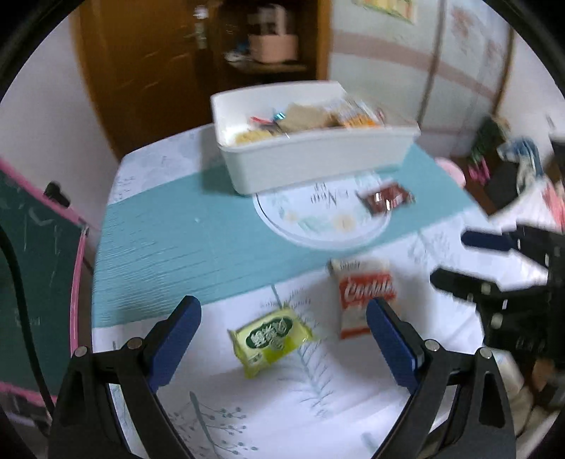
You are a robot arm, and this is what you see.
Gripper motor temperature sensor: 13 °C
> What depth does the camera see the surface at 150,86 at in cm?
92.6
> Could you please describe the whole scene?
A table with a blue and white botanical-patterned covering holds a white bin with several items inside, and a few small packets lie on the tabletop. Black gripper parts reach in from the bottom of the view, and another dark mechanical device is at the right. Behind the table are wooden furniture, a green board with a pink frame on the left, and a blurry, cluttered background.
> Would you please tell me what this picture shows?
The picture shows a robot gripper over a patterned table with small packets scattered on it and a white bin of items at the back.
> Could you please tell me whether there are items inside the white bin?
Yes, there are items inside the white bin.
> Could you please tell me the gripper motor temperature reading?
The gripper motor temperature reading is 13 °C.
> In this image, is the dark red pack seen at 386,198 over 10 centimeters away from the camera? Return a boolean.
true
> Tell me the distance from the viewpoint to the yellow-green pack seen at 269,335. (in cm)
17.8
